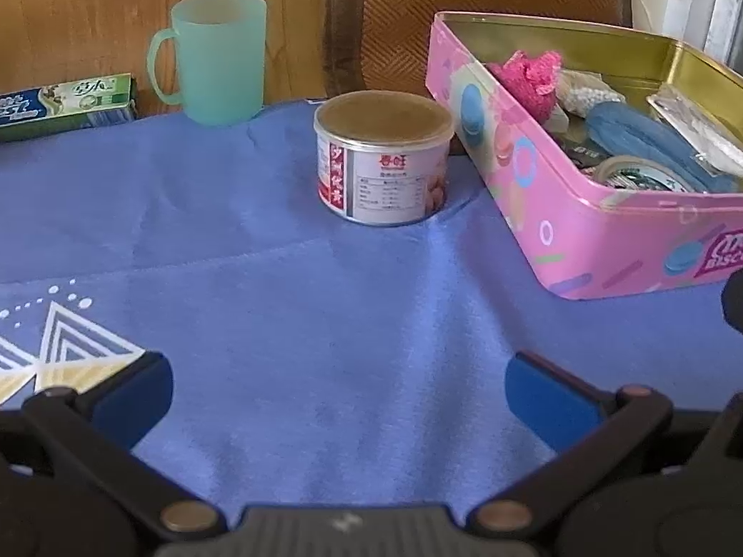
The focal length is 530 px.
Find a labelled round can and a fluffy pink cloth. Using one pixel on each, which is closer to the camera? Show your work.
Labelled round can: at (382, 143), depth ≈ 28.4 cm
Fluffy pink cloth: at (529, 78), depth ≈ 34.7 cm
Comparison: 28.4 < 34.7
Closer to the camera: labelled round can
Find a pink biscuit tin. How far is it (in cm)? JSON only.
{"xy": [589, 240], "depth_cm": 23.7}
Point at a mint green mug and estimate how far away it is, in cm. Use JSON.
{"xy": [216, 30], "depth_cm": 38.0}
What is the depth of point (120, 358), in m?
0.23
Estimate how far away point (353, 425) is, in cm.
20.4
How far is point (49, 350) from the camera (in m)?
0.23
